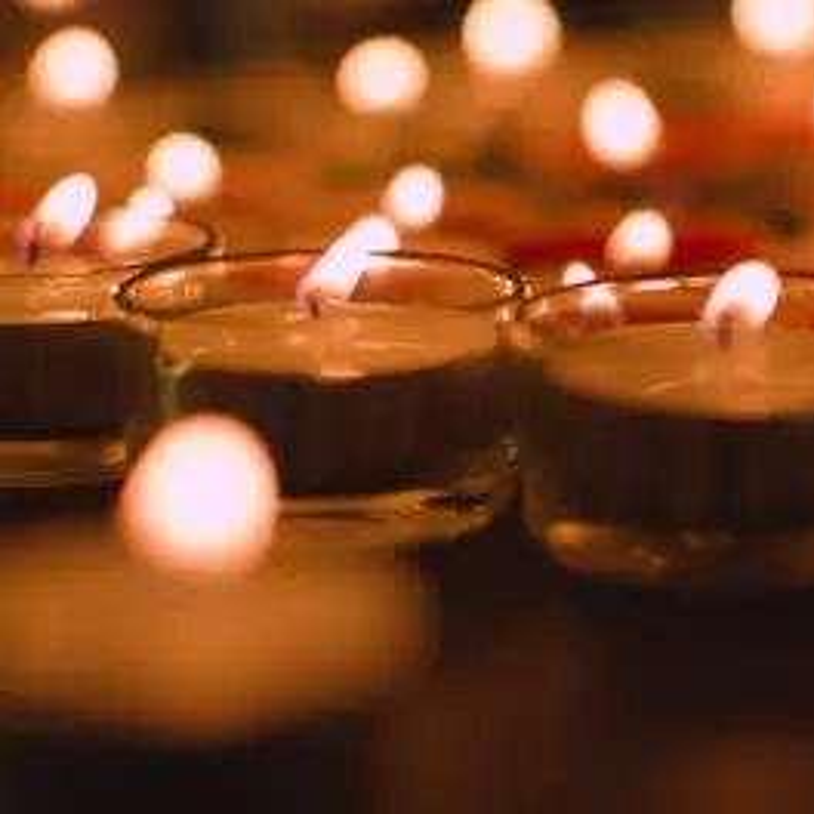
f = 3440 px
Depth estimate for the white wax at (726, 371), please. 38.1 centimeters
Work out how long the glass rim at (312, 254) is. 4.7 centimeters
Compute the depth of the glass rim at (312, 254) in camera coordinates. 42.0 centimeters
